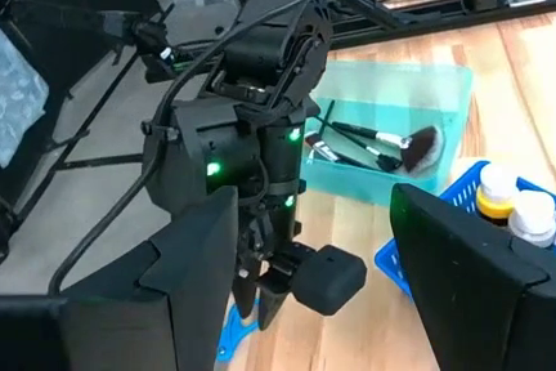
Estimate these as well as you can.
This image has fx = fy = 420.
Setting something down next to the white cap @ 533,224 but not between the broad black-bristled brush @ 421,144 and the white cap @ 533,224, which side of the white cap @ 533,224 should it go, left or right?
right
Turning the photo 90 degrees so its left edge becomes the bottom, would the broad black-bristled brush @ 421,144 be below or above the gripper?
above
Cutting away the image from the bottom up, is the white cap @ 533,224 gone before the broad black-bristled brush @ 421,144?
yes
